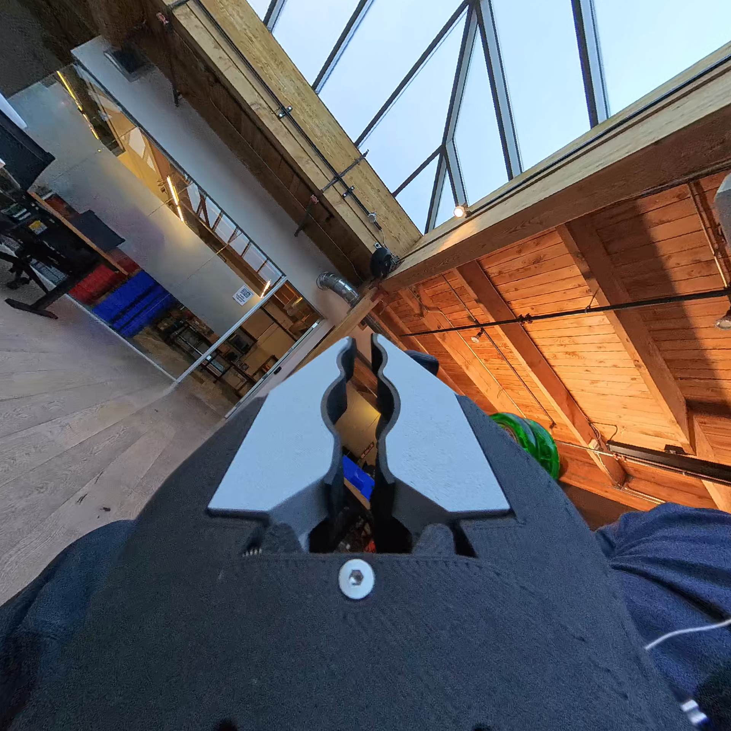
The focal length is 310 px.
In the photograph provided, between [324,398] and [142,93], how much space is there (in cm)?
658.3

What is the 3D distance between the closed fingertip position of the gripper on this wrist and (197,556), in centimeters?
11.2

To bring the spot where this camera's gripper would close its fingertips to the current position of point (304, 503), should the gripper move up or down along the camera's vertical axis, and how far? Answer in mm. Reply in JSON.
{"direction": "down", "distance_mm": 45}

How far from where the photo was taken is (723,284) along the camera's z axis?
2.243 metres

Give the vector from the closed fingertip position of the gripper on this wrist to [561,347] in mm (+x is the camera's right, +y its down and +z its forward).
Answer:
(2412, -213, 3616)

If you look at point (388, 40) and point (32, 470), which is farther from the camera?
point (388, 40)

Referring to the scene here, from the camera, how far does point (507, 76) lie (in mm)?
3221

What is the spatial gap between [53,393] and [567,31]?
4752 mm

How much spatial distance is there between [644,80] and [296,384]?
3856mm

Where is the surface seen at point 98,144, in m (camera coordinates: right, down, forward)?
(-3.712, -3.067, 4.256)

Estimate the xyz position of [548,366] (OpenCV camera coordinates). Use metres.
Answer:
(2.487, 0.008, 4.169)

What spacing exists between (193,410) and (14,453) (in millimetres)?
2860

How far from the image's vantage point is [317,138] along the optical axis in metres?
4.076

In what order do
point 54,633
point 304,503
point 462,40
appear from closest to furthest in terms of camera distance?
point 304,503 < point 54,633 < point 462,40

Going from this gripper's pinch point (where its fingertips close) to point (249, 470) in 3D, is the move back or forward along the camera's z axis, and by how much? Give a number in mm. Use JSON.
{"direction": "back", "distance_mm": 80}

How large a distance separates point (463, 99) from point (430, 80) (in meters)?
0.459

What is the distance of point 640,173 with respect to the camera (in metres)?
1.648

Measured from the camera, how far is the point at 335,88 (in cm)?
419.3

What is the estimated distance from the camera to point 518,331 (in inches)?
154.69

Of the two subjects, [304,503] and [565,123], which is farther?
[565,123]

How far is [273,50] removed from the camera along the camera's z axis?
3832mm

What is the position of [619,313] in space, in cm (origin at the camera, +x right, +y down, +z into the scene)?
(223.0, -45.3, 269.2)

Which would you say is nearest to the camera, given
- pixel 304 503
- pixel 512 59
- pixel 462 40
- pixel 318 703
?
pixel 318 703

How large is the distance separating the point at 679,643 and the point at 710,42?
142.64 inches

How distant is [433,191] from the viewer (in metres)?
4.379

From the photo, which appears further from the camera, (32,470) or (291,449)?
(32,470)

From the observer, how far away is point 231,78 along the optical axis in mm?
3643
